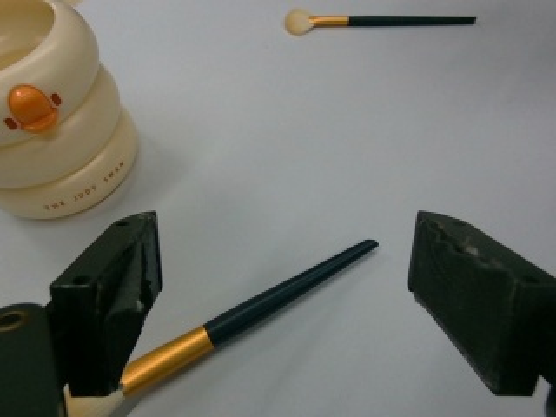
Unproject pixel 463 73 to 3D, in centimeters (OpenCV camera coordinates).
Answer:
(14.4, -10.5, 30.1)

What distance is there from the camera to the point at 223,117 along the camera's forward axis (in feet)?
0.928

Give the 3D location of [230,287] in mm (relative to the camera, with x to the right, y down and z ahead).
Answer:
(-27, 44, 207)

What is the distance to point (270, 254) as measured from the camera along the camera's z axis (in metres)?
0.218

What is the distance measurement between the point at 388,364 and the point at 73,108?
0.202 m

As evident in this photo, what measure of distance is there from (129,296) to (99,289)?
11 mm

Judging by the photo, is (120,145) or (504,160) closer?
(120,145)

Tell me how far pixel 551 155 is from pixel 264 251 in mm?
198

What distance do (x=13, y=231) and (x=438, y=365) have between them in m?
0.258

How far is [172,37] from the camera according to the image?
1.130 feet

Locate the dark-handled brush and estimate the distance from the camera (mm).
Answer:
(263, 301), 193 mm

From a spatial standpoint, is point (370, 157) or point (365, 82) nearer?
point (370, 157)

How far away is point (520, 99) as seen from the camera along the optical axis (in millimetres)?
283

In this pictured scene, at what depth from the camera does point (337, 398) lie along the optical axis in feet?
0.577

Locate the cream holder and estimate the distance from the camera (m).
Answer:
[11, 105], 0.160 m

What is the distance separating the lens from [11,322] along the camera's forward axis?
0.209ft

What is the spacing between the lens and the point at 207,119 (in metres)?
0.283

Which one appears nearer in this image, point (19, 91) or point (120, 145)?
point (19, 91)

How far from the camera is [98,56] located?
20.0 centimetres
